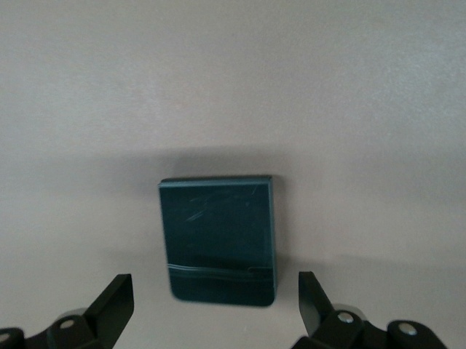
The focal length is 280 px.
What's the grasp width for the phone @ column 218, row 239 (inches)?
About 3 in.
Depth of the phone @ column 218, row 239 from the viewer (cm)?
Somewhere near 17 cm.
